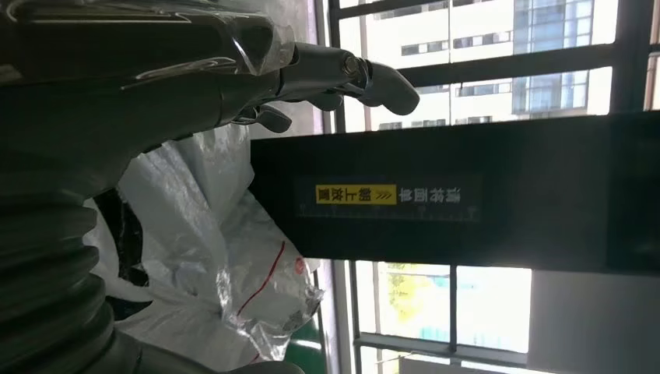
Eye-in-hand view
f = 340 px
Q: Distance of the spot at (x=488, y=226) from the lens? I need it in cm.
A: About 34 cm.
